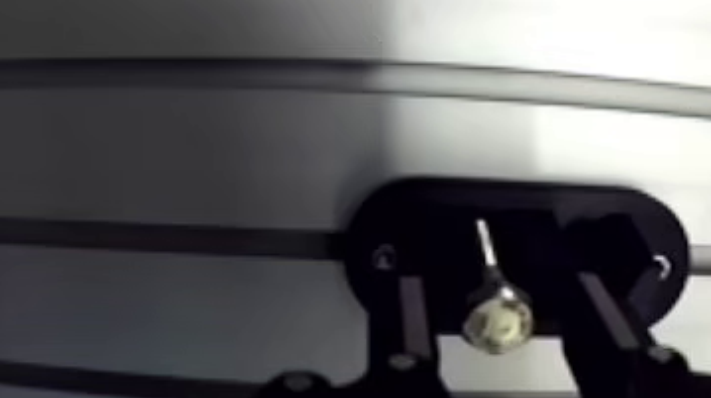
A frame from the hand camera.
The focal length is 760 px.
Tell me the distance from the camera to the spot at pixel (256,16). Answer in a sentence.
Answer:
From the lens, the spot at pixel (256,16) is about 212 mm away.
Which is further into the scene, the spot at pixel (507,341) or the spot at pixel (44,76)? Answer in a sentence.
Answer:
Between the spot at pixel (507,341) and the spot at pixel (44,76), the more distant from the lens is the spot at pixel (44,76).
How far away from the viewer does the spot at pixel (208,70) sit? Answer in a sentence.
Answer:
From the lens, the spot at pixel (208,70) is about 219 mm away.
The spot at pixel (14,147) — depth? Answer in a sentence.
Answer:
From the lens, the spot at pixel (14,147) is about 220 mm away.
